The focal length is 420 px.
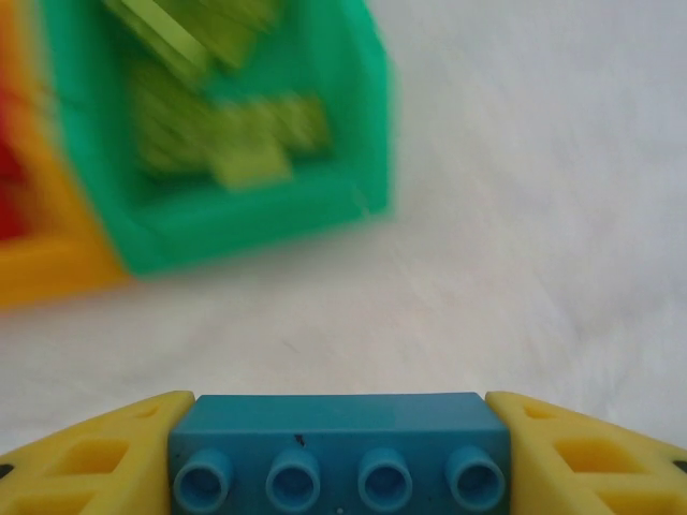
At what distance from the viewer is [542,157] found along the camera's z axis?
242 millimetres

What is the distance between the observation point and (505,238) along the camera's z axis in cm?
23.0

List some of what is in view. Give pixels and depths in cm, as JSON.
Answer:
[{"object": "blue brick", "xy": [344, 455], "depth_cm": 7.0}]

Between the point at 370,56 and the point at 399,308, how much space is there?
0.394 feet

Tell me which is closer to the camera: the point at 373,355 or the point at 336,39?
the point at 336,39

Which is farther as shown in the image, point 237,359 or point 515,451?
point 237,359

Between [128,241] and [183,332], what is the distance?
0.191ft

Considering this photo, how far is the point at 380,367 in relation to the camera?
0.211 metres

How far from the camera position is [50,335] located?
0.667 feet

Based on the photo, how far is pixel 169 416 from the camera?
7.6 centimetres

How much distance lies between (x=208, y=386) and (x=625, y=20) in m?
0.332

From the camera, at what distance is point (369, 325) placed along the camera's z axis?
215 mm

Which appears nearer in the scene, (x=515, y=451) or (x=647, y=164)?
(x=515, y=451)

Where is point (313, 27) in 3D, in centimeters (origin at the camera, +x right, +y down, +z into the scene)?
(-1.1, -11.3, 20.4)

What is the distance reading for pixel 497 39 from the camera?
25.7cm

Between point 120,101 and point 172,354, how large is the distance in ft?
0.405

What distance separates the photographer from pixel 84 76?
15.7 centimetres

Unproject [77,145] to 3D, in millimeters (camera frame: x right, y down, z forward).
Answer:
(-89, -39, 144)
